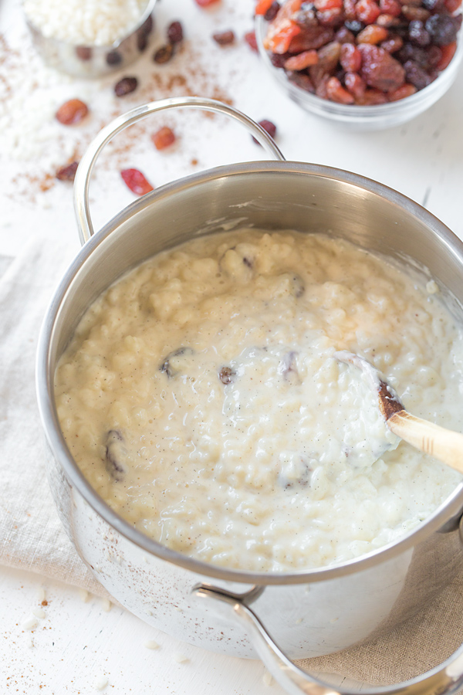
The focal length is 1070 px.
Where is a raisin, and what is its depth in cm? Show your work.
Location: (115, 455)
Opposite edges: (113, 429), (117, 482)
Size in pixels = sqrt((117 - 113)^2 + (482 - 429)^2) = 53 px
True size ≈ 1.8 cm
Distance from the camera = focal length * true size / size in pixels = 1070 * 1.8 / 53 = 36.3 cm
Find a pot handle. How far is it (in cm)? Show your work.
Location: (136, 116)
Opposite edges: (74, 181), (236, 109)
Size in pixels = sqrt((236 - 74)^2 + (181 - 109)^2) = 177 px
True size ≈ 6.3 cm
Distance from the camera = focal length * true size / size in pixels = 1070 * 6.3 / 177 = 38.1 cm
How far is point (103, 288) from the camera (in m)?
0.407
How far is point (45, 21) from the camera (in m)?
0.522
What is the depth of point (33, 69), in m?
0.543
